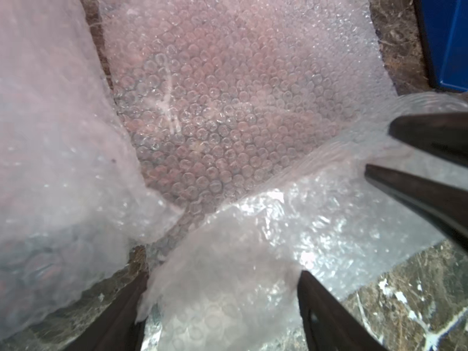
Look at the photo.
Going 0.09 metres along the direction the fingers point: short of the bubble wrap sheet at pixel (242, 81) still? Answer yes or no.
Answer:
yes
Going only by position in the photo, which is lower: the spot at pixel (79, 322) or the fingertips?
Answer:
the spot at pixel (79, 322)
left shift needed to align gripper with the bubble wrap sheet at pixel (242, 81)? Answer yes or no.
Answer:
no
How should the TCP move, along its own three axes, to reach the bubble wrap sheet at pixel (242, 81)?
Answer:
right: 0.018 metres; up: 0.075 metres; forward: 0.138 metres
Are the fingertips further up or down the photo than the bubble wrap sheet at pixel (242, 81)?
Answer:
down
